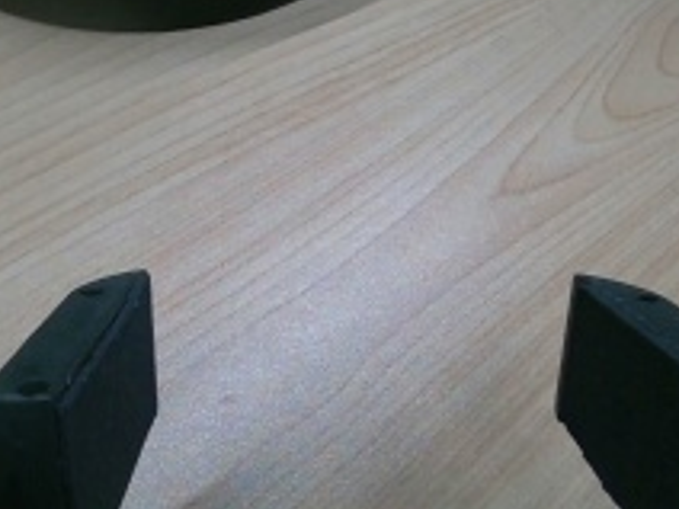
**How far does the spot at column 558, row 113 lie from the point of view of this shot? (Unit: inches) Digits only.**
7.5

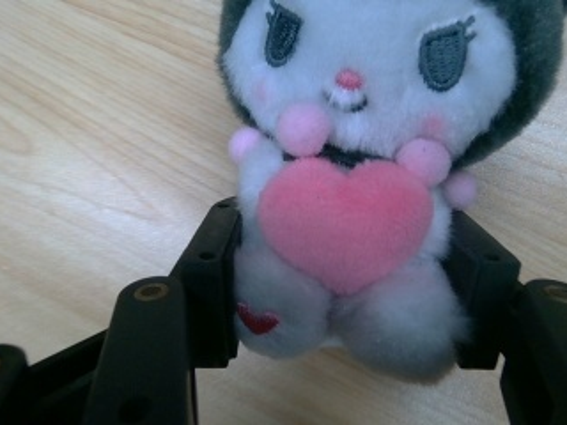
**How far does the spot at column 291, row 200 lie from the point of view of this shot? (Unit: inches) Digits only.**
2.9

